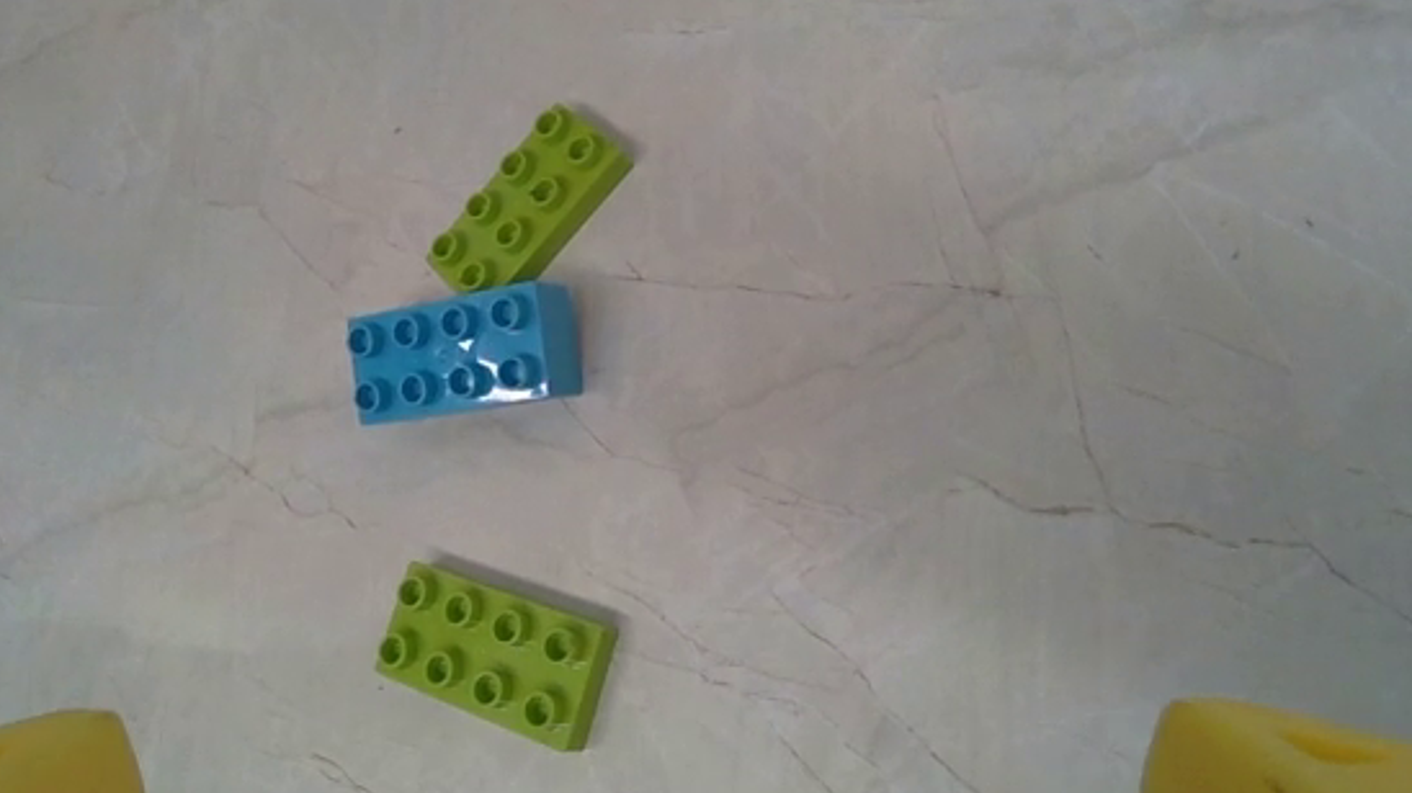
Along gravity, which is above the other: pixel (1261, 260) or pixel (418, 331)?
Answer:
Pixel (418, 331).
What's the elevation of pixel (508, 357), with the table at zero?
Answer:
Roughly 0.024 m.
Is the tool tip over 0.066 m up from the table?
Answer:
Yep.
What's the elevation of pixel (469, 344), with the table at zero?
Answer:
Roughly 0.022 m.
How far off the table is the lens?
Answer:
Roughly 0.238 m.
